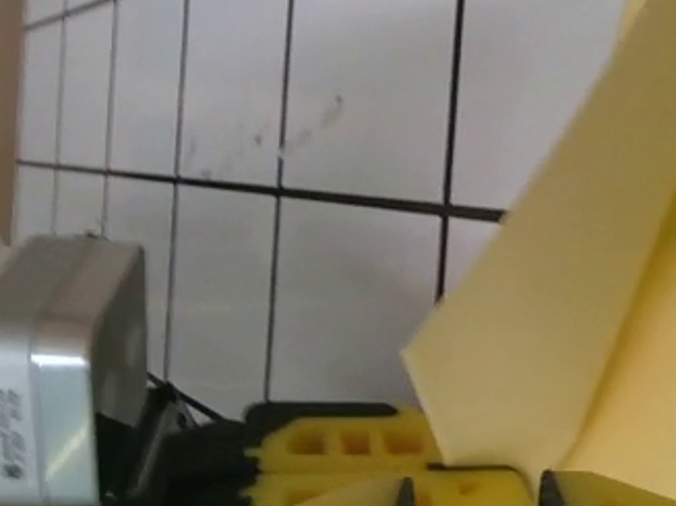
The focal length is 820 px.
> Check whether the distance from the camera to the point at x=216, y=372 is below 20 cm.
nope
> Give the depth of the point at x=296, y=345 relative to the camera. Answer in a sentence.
I'd estimate 31.2 cm.
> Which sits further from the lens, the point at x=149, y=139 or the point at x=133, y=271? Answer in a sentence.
The farther one is the point at x=149, y=139.
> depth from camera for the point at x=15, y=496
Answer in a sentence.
The point at x=15, y=496 sits about 16.2 cm away.
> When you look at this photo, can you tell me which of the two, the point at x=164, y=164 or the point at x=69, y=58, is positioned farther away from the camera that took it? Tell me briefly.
the point at x=69, y=58
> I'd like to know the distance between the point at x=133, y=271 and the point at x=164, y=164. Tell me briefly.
Estimated: 25.1 cm.
